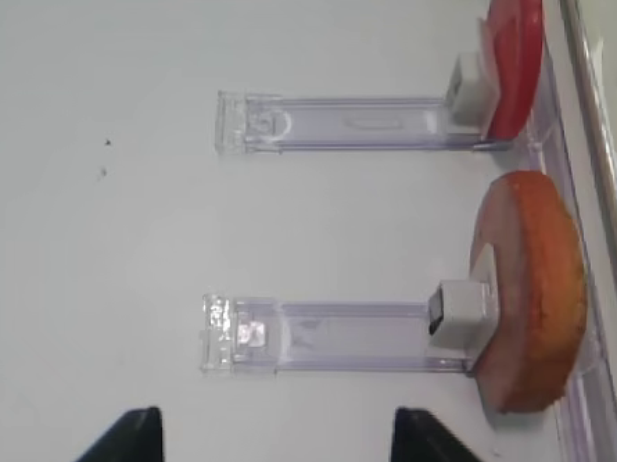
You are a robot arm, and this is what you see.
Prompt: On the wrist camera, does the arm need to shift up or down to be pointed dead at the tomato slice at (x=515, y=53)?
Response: up

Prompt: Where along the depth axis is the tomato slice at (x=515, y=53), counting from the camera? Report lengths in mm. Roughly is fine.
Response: 316

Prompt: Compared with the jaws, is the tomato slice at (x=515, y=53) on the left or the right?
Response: right

